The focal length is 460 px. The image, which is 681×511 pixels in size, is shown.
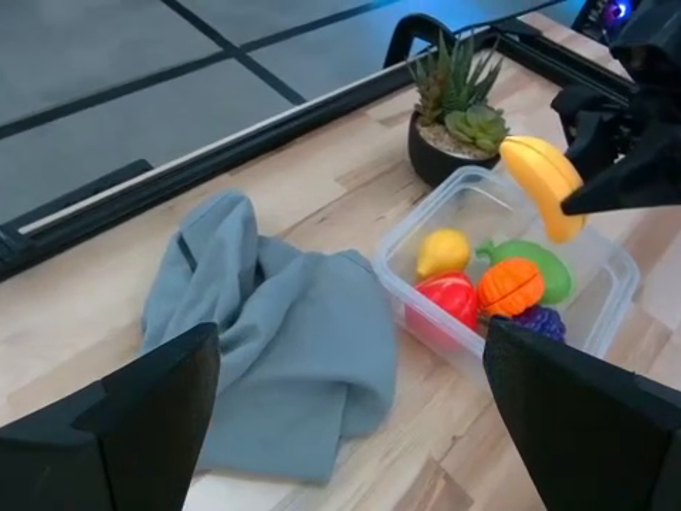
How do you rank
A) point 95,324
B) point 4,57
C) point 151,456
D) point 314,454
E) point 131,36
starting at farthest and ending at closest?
point 131,36
point 4,57
point 95,324
point 314,454
point 151,456

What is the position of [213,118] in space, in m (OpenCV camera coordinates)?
(-0.509, -0.546, 1.803)

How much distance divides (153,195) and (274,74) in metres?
1.819

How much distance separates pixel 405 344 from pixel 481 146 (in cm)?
20.9

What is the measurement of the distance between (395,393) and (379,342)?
2.12 inches

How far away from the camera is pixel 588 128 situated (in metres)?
0.367

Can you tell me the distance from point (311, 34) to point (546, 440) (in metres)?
2.554

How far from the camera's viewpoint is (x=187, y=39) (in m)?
2.137

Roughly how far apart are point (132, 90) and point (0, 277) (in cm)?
174.8

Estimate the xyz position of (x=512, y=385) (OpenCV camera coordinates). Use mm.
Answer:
(35, 26, 95)

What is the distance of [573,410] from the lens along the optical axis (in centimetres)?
7.7

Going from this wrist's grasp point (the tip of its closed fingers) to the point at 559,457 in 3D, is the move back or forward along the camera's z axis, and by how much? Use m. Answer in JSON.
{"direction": "back", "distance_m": 0.028}

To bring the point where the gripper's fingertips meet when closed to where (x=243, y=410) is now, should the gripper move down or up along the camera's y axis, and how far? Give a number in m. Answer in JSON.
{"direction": "down", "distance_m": 0.080}

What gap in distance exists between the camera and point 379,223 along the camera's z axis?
462 mm

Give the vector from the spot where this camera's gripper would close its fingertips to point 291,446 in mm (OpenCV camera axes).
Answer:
(-34, 104, 186)

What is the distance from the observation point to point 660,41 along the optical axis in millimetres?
298

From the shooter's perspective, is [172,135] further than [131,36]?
No

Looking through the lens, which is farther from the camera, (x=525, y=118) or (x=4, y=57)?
(x=4, y=57)

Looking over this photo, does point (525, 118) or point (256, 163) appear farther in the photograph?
point (525, 118)

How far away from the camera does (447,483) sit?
0.320 metres

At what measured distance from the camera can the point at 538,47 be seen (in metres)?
0.731

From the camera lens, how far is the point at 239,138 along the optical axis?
48.0 centimetres

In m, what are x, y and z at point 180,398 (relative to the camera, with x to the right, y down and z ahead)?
(-0.029, 0.026, 0.080)

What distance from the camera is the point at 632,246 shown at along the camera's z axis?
1.661ft

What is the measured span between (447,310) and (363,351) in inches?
2.97

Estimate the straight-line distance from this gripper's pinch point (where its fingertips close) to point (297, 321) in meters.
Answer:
0.226

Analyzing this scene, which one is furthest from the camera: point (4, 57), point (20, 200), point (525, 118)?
point (4, 57)
